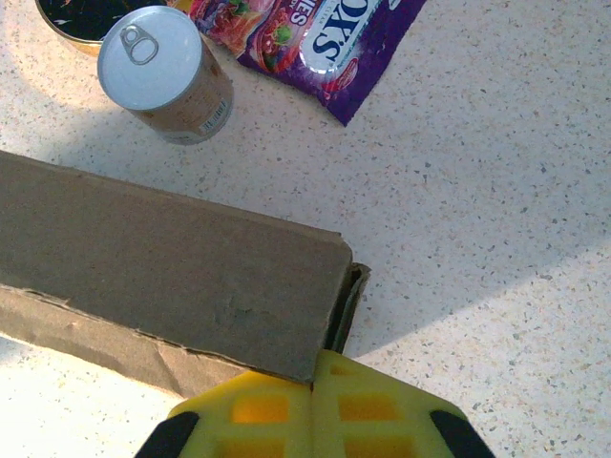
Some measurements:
d(the small can near <164, 74>, the purple snack packet near <316, 39>)	0.107 m.
depth to the purple snack packet near <316, 39>	0.263 m.
the small can near <164, 74> distance to camera	0.243 m.
